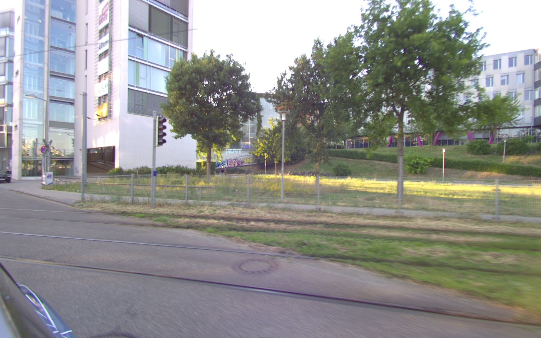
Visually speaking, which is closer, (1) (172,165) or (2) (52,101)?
(1) (172,165)

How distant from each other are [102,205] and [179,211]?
12.5 feet

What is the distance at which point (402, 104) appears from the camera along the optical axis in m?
14.2

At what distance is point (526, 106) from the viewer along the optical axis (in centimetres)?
1175

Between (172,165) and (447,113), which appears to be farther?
(172,165)

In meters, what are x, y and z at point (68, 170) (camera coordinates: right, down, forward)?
(-27.94, 0.37, 39.61)

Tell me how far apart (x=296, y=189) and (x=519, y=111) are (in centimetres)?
1088

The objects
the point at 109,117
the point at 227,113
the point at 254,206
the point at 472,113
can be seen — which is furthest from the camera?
the point at 109,117

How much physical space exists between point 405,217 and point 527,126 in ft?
242

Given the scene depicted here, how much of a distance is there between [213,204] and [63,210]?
544cm

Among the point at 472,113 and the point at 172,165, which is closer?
the point at 472,113

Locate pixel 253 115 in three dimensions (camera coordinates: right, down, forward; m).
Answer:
(-1.09, -4.41, 24.13)

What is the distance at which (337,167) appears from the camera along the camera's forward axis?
49.8 meters

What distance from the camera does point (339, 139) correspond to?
1891 cm

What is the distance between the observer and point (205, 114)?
22673 mm

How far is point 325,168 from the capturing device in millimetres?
55252

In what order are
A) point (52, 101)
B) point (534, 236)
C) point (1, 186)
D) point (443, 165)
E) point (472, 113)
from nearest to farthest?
point (534, 236)
point (472, 113)
point (1, 186)
point (52, 101)
point (443, 165)

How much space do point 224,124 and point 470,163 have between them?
3820 centimetres

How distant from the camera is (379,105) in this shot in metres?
14.3

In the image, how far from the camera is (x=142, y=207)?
423 inches

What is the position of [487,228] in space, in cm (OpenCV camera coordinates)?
(563, 149, 717)

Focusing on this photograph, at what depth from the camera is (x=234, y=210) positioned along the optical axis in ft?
32.1

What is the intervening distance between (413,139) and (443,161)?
38.8 meters
